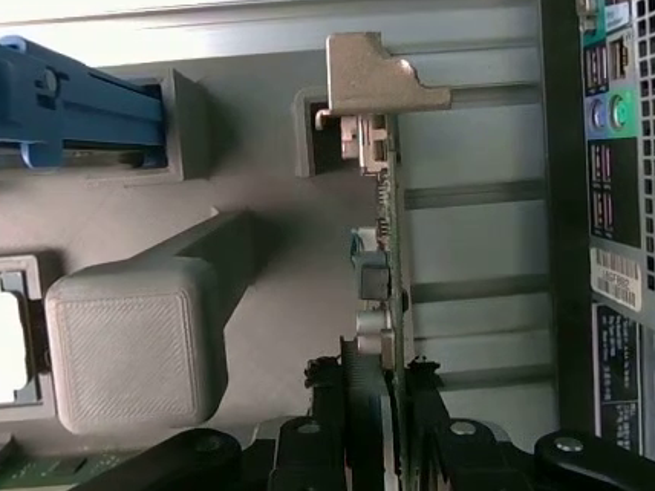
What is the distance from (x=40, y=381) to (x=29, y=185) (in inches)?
3.05

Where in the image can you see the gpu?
[381, 279]

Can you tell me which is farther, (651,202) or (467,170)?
(467,170)

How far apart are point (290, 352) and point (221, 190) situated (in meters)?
0.072

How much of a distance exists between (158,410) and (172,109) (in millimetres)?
119

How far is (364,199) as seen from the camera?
242mm

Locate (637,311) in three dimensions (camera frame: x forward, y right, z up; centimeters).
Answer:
(20.4, 10.6, -2.2)

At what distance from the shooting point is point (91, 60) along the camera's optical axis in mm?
242

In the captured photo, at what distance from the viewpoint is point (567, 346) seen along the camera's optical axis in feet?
0.796

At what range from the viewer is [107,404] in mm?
108

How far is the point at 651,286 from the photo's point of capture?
194mm

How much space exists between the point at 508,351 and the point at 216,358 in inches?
6.95

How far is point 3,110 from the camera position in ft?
0.316

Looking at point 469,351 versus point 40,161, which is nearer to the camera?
point 40,161

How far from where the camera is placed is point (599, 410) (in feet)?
0.806

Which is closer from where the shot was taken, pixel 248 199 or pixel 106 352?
pixel 106 352

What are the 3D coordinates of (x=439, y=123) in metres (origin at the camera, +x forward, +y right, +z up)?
(0.243, 0.046, 0.050)

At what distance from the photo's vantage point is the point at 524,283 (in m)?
0.253
